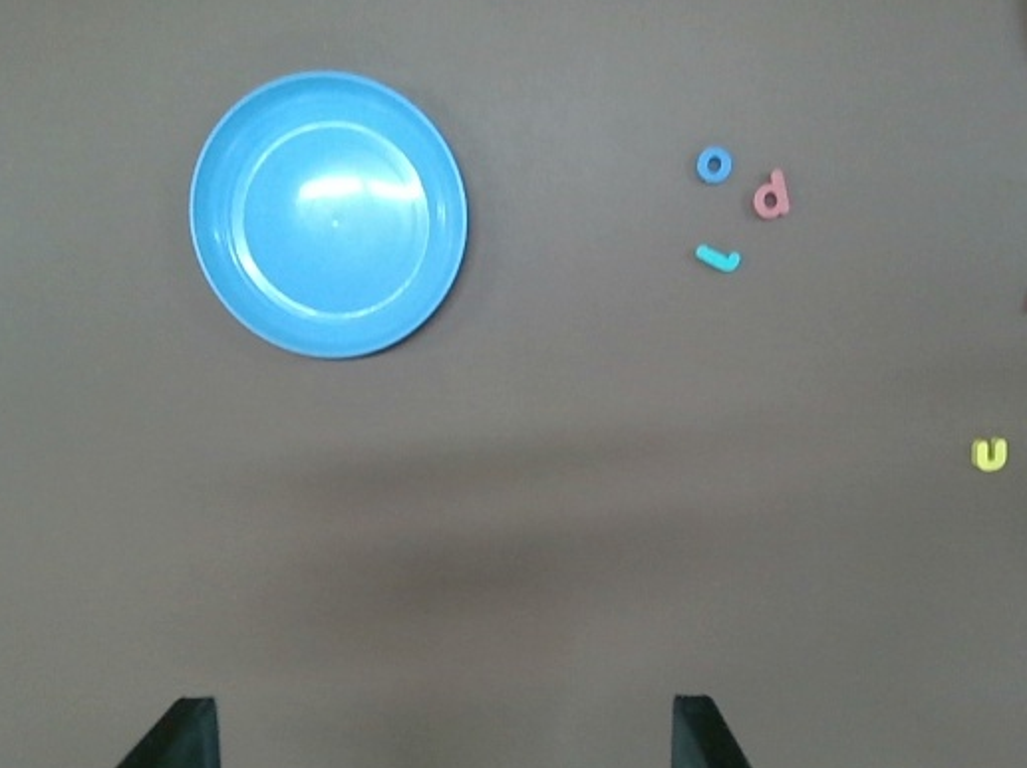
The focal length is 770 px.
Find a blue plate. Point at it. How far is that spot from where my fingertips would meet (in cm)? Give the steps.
Where the fingertips would meet: at (448, 712), depth ≈ 16.4 cm
Blue plate: at (328, 209), depth ≈ 56.5 cm
Ahead = object depth - fingertip depth = 56.5 - 16.4 = 40.1 cm
Right of the fingertips ≈ -11.3 cm
Down from the fingertips ≈ -21.8 cm
Distance = sqrt(ahead^2 + right^2 + down^2) = sqrt(40.1^2 + (-11.3)^2 + (-21.8)^2) = 47.0 cm
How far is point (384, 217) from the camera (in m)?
0.567
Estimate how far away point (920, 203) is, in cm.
57.4
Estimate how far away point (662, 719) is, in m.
0.650
